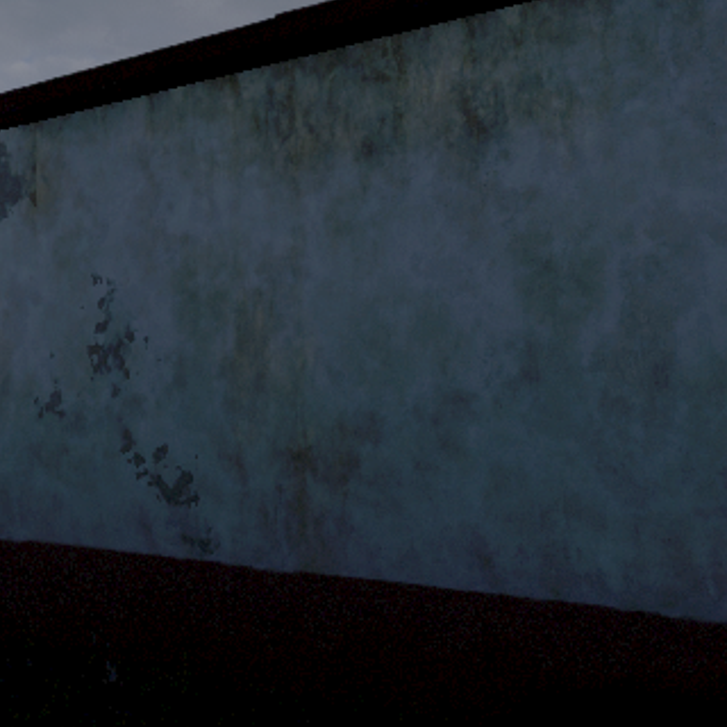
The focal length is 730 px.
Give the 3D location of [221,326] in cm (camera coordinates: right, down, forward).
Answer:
(-90, -26, 497)

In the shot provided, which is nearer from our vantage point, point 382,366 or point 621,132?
point 621,132

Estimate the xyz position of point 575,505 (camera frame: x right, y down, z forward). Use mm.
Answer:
(1083, 718, 3710)

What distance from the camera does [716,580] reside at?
3.35 meters

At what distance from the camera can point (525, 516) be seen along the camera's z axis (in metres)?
3.87

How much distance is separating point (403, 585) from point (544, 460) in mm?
1131

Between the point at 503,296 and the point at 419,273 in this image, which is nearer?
the point at 503,296

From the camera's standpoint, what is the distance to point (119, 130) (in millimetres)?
5430

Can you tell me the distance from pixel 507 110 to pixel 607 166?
66 cm

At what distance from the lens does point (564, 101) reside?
358 centimetres

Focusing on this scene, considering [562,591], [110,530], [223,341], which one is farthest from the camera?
[110,530]

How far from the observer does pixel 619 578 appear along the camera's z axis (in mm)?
3614

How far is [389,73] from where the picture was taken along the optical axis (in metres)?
4.16

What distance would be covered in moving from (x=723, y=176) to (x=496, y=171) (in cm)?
120

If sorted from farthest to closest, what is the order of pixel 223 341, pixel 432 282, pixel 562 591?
pixel 223 341
pixel 432 282
pixel 562 591

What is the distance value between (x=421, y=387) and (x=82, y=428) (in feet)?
9.20

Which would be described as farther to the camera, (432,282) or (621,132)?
(432,282)

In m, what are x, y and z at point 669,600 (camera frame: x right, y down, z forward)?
(1.46, 1.13, 3.49)

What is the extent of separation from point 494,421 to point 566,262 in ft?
3.09

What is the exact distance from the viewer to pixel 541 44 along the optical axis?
11.9 ft

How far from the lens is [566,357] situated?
368cm

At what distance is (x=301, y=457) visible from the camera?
4.66 m

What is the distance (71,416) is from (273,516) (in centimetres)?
193
